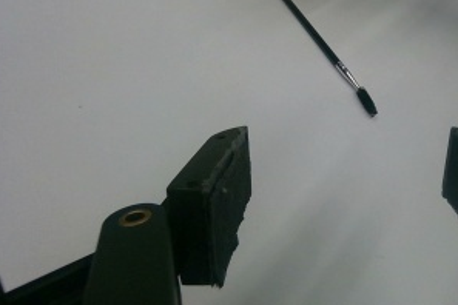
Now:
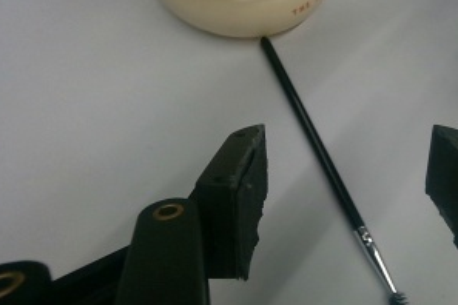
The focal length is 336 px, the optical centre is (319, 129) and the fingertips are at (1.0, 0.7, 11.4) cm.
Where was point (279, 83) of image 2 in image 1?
[299, 22]
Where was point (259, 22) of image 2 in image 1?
out of view
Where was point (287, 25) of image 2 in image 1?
out of view
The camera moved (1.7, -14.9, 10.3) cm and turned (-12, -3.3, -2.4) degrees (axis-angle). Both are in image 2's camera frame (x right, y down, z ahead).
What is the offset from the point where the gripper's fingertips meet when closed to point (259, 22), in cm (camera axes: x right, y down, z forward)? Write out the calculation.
Same point in image 1: out of view, so can't triangulate
Estimated depth ≈ 17.8 cm
Right of the camera = (x - centre x) × depth / focal length = (259 - 319) × 17.8 / 336 = -3.2 cm
Down from the camera = (y - centre y) × depth / focal length = (22 - 129) × 17.8 / 336 = -5.7 cm
From the fingertips = (right, down, depth) - fingertips = (-3.2, -5.7, 17.8) - (1.0, 0.7, 11.4) = (-4.2, -6.4, 6.4) cm
Would closing now pinch that exact spot? no
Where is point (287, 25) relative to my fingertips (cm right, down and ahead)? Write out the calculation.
Same point in image 1: out of view, so can't triangulate
Estimated depth ≈ 18.8 cm
Right of the camera = (x - centre x) × depth / focal length = (287 - 319) × 18.8 / 336 = -1.8 cm
Down from the camera = (y - centre y) × depth / focal length = (25 - 129) × 18.8 / 336 = -5.8 cm
From the fingertips = (right, down, depth) - fingertips = (-1.8, -5.8, 18.8) - (1.0, 0.7, 11.4) = (-2.8, -6.5, 7.4) cm
Would closing now pinch that exact spot? no
